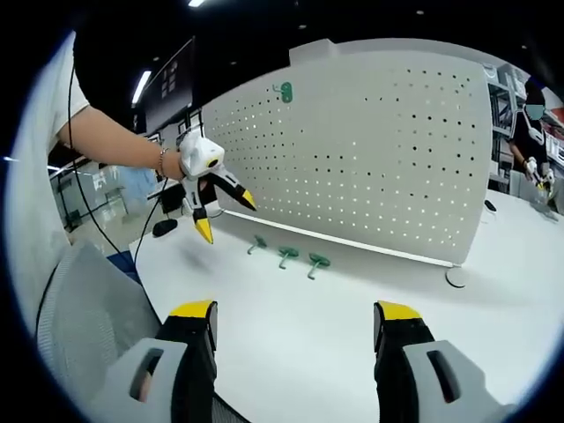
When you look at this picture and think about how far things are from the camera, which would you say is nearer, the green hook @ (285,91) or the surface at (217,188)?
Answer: The green hook @ (285,91)
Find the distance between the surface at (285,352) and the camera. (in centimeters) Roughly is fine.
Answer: 18 cm
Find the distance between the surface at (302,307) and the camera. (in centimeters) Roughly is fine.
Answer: 25 cm
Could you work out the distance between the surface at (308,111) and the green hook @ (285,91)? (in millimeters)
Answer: 71 mm
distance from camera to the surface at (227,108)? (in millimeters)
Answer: 417 mm
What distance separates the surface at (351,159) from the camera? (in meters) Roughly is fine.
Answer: 0.30 m
